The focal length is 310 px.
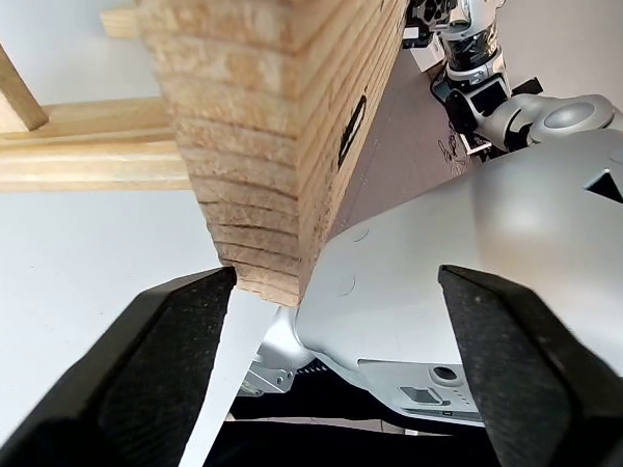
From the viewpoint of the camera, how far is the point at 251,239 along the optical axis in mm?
91

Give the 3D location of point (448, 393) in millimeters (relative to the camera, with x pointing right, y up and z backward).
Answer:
(95, -112, -209)

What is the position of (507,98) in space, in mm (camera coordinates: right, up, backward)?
(252, 174, -406)

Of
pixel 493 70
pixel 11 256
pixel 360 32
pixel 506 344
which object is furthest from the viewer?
pixel 493 70

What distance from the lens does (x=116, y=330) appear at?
62 mm

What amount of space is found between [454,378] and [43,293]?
27.3 cm

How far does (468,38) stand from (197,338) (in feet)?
1.453

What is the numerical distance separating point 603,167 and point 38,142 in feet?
0.935

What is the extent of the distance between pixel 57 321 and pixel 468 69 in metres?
0.490

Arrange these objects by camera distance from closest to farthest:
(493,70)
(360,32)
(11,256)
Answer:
(360,32), (11,256), (493,70)

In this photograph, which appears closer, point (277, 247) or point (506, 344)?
point (506, 344)

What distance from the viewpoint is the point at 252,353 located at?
1.032 feet

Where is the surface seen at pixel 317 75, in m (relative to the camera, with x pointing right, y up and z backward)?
(0.001, 0.031, -0.064)

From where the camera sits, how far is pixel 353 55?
9.5cm

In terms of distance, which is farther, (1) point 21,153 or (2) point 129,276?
(2) point 129,276

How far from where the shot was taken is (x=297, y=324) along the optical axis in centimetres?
29.9

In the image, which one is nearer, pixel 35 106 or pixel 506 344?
pixel 506 344

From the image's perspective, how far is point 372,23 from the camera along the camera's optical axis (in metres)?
0.107

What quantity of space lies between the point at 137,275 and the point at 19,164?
0.168 m

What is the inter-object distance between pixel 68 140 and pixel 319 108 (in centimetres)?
7.9

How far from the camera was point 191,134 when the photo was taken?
0.068 m

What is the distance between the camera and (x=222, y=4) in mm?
49

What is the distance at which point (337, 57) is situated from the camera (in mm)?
74
